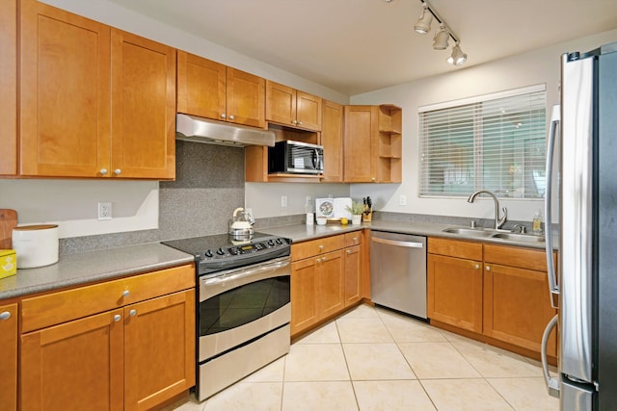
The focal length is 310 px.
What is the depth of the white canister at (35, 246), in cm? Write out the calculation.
Opposite edges: (11, 246), (59, 246)
Actual span ≈ 24.2 cm
Apparent span = 59 − 11 = 48 px
Distance = focal length × actual span ÷ apparent span = 310 × 24.2 ÷ 48 = 156.3 cm
